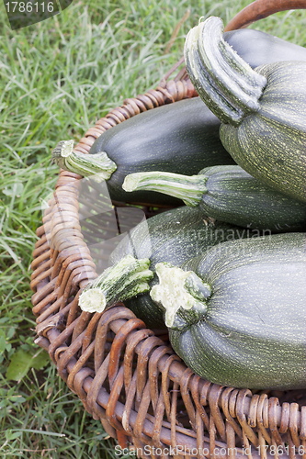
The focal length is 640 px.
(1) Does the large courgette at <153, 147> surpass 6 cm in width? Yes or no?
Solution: Yes.
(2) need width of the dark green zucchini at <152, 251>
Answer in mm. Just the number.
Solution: 107
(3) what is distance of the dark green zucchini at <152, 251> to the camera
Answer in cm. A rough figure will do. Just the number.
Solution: 66
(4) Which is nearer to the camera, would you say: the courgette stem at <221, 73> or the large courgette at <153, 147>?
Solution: courgette stem
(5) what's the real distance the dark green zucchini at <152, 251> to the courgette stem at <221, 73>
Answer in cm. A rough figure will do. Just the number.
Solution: 19
